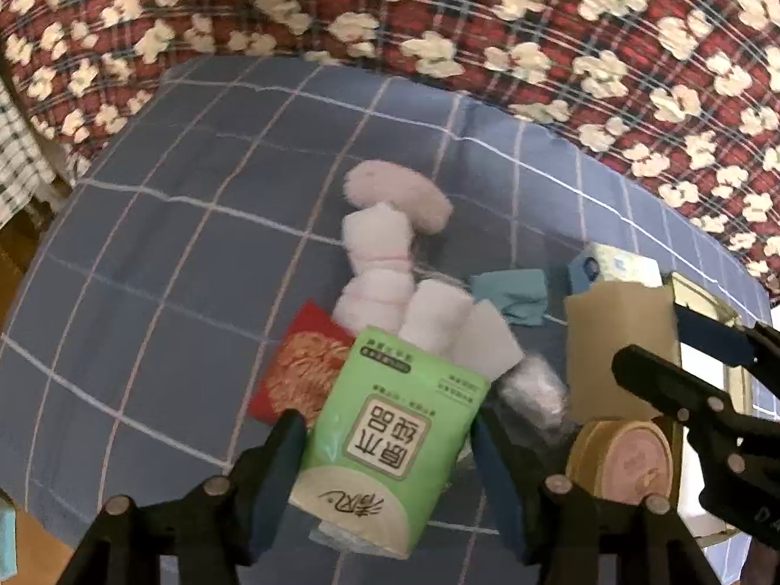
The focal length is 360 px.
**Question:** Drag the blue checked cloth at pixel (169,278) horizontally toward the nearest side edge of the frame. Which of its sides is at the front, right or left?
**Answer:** Left.

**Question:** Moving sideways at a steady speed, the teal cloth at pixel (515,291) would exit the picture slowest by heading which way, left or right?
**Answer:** Left.

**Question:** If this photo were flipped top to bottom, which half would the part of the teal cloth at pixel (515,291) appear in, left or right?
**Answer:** Right.

